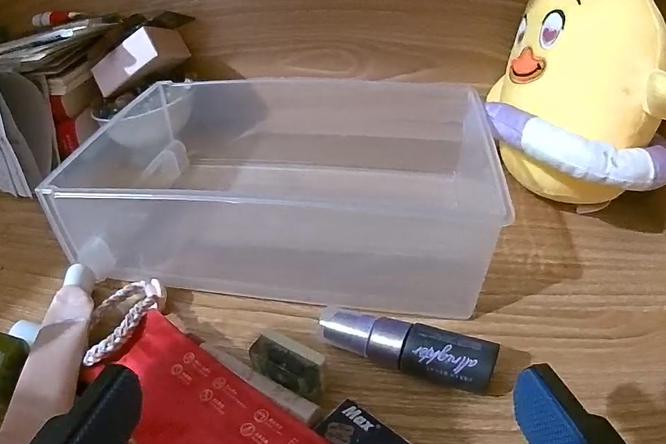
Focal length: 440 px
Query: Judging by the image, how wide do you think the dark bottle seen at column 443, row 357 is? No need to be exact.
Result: 0.02 m
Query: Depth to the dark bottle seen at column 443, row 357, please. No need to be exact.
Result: 0.19 m
